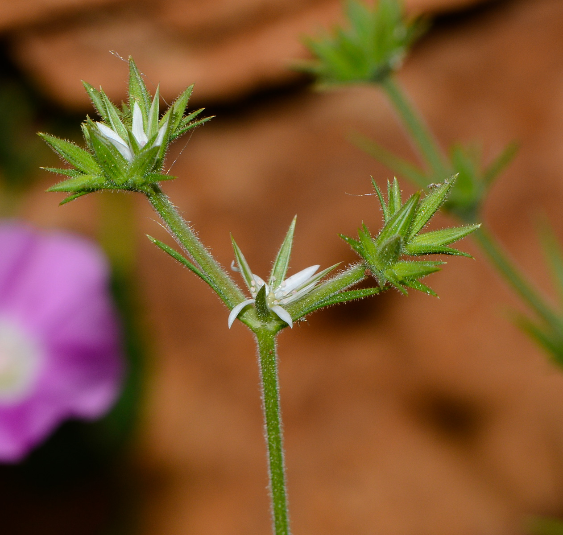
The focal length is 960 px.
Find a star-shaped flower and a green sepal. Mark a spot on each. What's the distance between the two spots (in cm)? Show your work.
Star-shaped flower: pixel (276, 283), depth ≈ 10.3 cm
Green sepal: pixel (283, 257), depth ≈ 10.3 cm
Gap across the image ≈ 0.3 cm
Depth gap = 10.3 - 10.3 = 0.0 cm
Straight-line distance = sqrt(gap across the image^2 + depth gap^2) = sqrt(0.3^2 + 0.0^2) = 0.3 cm
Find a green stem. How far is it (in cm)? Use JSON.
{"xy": [193, 246], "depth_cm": 10.1}
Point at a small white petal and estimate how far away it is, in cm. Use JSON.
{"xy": [138, 125], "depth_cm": 10.2}
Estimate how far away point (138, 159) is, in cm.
9.8
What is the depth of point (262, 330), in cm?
10.0
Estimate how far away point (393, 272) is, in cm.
10.0
